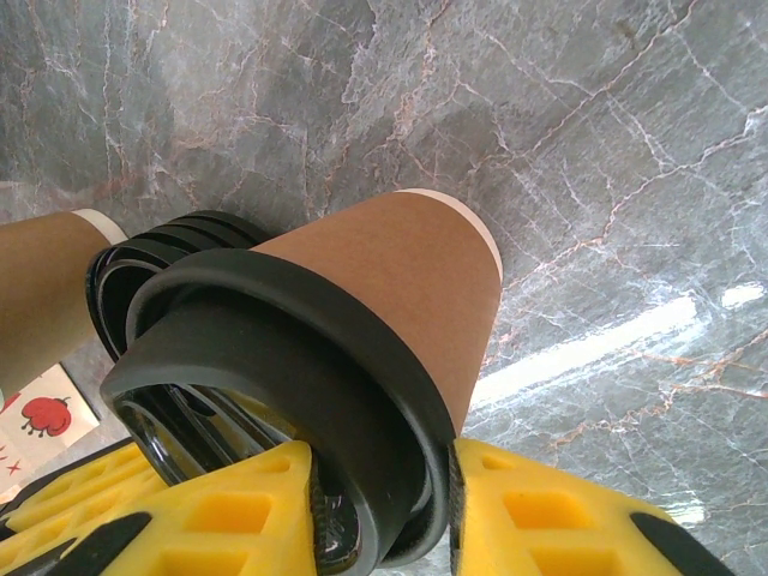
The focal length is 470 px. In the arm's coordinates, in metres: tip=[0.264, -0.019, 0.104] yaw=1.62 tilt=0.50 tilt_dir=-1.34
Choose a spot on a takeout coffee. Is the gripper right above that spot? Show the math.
Takeout coffee: pixel (390, 282)
Where the gripper would land: (390, 460)
Gap right in the picture ~ -0.014 m
Gap up in the picture ~ 0.023 m
Picture right, in the arm's axes = (cos(yaw), sin(yaw)) = (cos(1.62), sin(1.62)) = (-0.049, 0.999)
Picture up, in the arm's axes = (-sin(yaw), cos(yaw)) = (-0.999, -0.049)
Move = gap right * picture right + gap up * picture up = -0.014 * (-0.049, 0.999) + 0.023 * (-0.999, -0.049) = (-0.022, -0.015) m
Goal = tip + move = (0.264, -0.019) + (-0.022, -0.015) = (0.242, -0.034) m
Distance to move = sqrt((-0.022)**2 + (-0.015)**2) = 0.027 m
Lined up (within 0.02 m)? 0.027 >= 0.02, so no
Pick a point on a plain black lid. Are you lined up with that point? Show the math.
Plain black lid: pixel (276, 348)
Where the gripper would land: (390, 460)
Gap right in the picture ~ -0.022 m
Gap up in the picture ~ 0.022 m
Picture right, in the arm's axes = (cos(yaw), sin(yaw)) = (cos(1.62), sin(1.62)) = (-0.049, 0.999)
Picture up, in the arm's axes = (-sin(yaw), cos(yaw)) = (-0.999, -0.049)
Move = gap right * picture right + gap up * picture up = -0.022 * (-0.049, 0.999) + 0.022 * (-0.999, -0.049) = (-0.021, -0.023) m
Goal = tip + move = (0.264, -0.019) + (-0.021, -0.023) = (0.243, -0.042) m
Distance to move = sqrt((-0.021)**2 + (-0.023)**2) = 0.031 m
Lined up (within 0.02 m)? 0.031 >= 0.02, so no
